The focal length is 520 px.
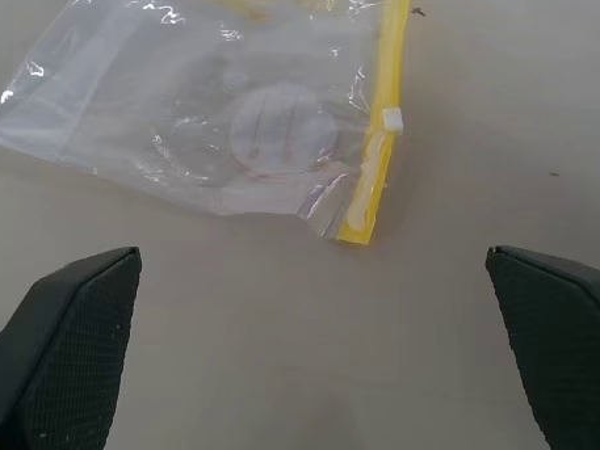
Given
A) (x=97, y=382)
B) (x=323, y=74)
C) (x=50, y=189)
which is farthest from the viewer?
(x=323, y=74)

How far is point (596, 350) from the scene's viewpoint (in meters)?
0.073

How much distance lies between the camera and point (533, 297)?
87 mm

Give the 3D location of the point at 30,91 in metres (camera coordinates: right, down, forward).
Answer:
(-0.104, -0.052, 0.191)

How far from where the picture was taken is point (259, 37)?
238 millimetres

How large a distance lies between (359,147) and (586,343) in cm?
13.5

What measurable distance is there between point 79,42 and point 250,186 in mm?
107

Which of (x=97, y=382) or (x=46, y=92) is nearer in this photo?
(x=97, y=382)

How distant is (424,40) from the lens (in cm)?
25.6

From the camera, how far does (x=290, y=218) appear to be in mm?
173

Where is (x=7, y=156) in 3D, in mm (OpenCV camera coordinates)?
(-100, -24, 170)

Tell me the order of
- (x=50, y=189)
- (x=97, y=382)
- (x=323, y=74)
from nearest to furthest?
(x=97, y=382) → (x=50, y=189) → (x=323, y=74)

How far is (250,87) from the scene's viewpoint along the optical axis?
0.703 feet

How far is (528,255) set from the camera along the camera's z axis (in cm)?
9.4

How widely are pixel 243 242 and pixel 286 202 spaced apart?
2.3 cm

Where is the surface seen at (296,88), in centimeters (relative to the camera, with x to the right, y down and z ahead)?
(-0.2, -5.8, 21.8)

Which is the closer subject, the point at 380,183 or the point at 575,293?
the point at 575,293

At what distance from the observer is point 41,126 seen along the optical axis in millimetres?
181

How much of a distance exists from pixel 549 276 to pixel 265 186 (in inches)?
4.41

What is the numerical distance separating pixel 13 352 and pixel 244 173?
0.128 m

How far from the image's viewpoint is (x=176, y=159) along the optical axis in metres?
0.182

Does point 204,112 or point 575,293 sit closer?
point 575,293

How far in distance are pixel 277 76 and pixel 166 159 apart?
6.8cm
